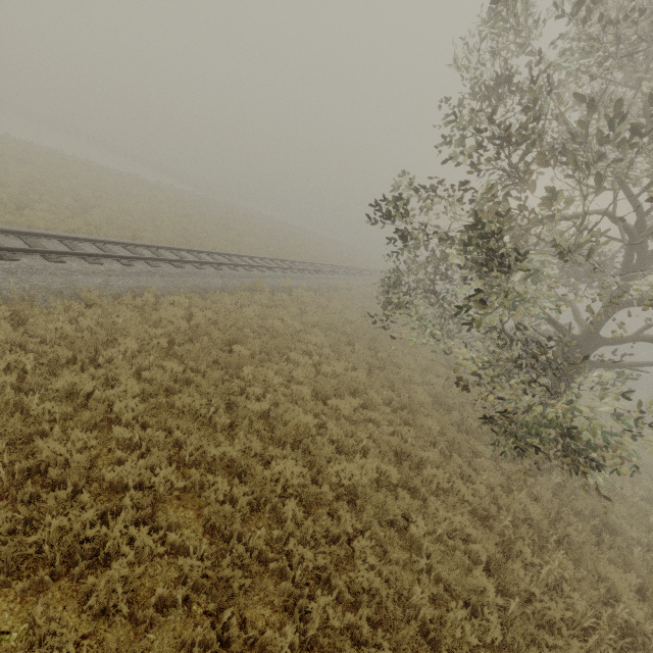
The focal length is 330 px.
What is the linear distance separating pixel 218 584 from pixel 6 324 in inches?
273

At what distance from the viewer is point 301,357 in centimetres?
1064

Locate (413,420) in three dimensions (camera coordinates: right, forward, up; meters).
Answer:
(2.63, 9.84, -2.84)

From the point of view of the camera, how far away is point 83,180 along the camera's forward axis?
2302 cm

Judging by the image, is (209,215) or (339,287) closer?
(339,287)

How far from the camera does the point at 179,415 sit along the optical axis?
711 cm

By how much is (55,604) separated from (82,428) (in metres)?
2.76

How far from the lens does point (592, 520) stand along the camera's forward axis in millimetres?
8555

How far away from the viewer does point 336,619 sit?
430cm

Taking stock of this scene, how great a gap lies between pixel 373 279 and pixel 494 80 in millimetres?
25622

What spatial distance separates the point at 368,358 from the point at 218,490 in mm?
8698

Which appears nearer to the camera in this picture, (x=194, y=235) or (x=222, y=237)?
(x=194, y=235)

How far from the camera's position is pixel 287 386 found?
9688 mm

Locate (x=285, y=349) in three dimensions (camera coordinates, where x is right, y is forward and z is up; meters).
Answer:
(-1.37, 10.84, -0.76)

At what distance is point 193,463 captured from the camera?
6148mm

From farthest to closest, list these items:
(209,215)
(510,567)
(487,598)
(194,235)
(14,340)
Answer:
1. (209,215)
2. (194,235)
3. (14,340)
4. (510,567)
5. (487,598)

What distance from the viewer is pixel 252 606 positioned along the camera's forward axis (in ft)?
14.6

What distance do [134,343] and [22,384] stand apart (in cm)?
216

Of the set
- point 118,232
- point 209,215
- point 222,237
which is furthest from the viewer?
point 209,215

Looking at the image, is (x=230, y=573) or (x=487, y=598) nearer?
(x=230, y=573)

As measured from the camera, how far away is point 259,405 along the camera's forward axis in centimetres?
764
